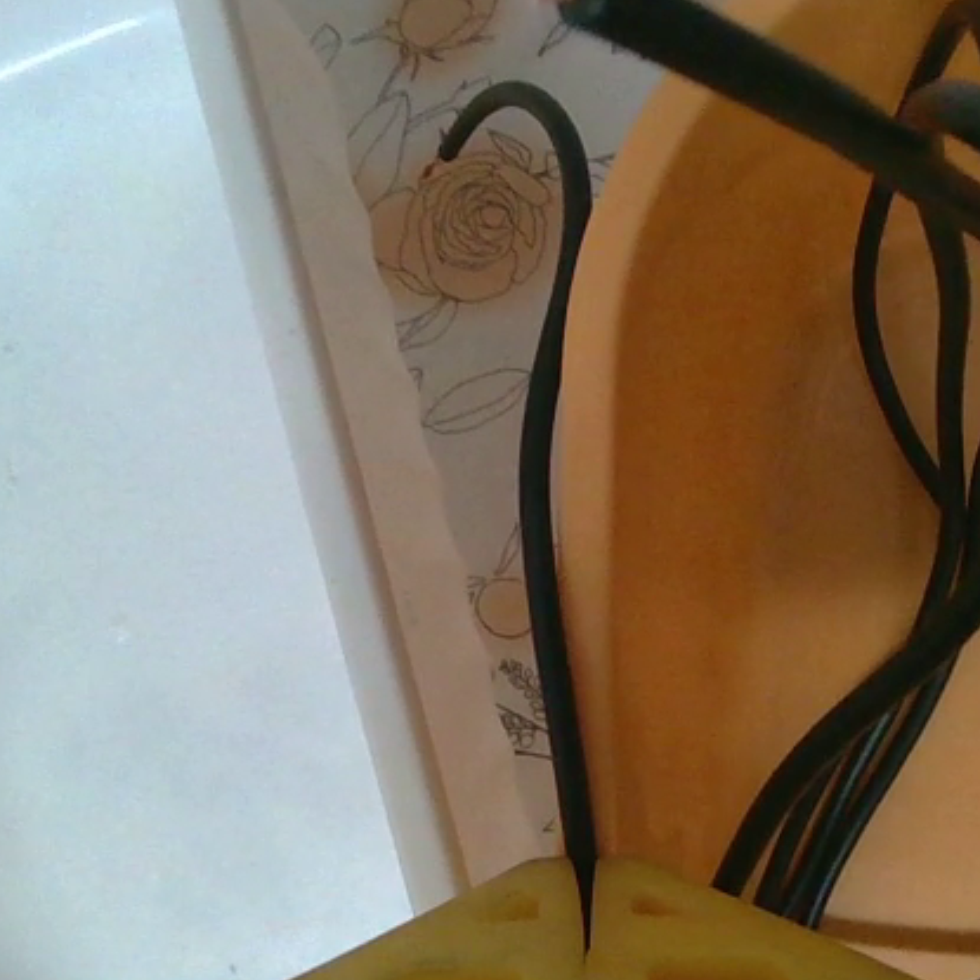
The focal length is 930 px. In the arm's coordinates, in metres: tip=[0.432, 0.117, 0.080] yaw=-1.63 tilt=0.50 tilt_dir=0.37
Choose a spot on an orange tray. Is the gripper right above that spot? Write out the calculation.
Orange tray: at (756, 582)
Where the gripper would land: (662, 776)
Offset right in the picture ≈ 0.016 m
Offset up in the picture ≈ 0.032 m
Picture right, in the arm's axes = (cos(yaw), sin(yaw)) = (cos(-1.63), sin(-1.63)) = (-0.059, -0.998)
Picture up, in the arm's axes = (-sin(yaw), cos(yaw)) = (0.998, -0.059)
Move = offset right × picture right + offset up × picture up = 0.016 × (-0.059, -0.998) + 0.032 × (0.998, -0.059) = (0.031, -0.018) m
Target = tip + move = (0.432, 0.117) + (0.031, -0.018) = (0.463, 0.099) m
Distance to move = √(0.031² + (-0.018)²) = 0.036 m
Lined up (within 0.02 m)? 0.036 ≥ 0.02, so no
